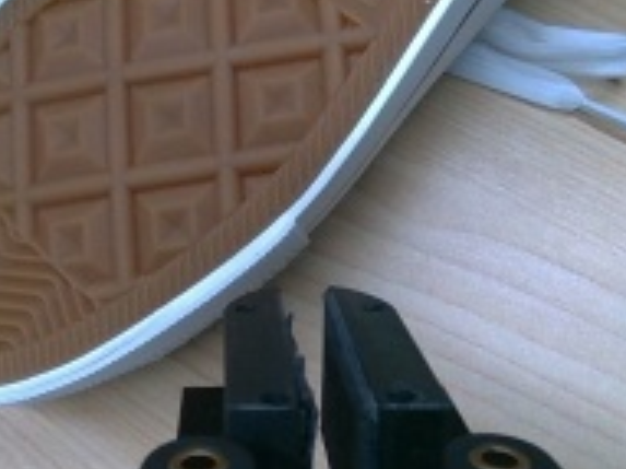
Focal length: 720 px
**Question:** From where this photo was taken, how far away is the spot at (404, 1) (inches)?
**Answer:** roughly 6 inches

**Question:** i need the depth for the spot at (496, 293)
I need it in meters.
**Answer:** roughly 0.20 meters

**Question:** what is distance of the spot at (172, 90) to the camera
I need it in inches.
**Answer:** roughly 6 inches

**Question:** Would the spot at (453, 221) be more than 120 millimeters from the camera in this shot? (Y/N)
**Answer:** Y

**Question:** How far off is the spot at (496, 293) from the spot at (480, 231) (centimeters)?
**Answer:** roughly 2 centimeters

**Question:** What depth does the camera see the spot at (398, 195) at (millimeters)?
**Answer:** roughly 208 millimeters

